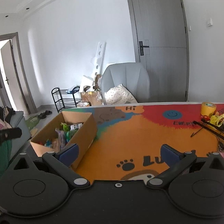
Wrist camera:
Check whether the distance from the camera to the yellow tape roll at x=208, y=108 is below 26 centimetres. no
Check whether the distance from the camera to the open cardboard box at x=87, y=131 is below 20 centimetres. no
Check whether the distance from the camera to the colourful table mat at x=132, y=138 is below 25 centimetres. no
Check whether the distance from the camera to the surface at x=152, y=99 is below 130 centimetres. no
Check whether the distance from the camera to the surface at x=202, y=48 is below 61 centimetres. no
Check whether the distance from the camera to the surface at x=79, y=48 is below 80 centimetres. no
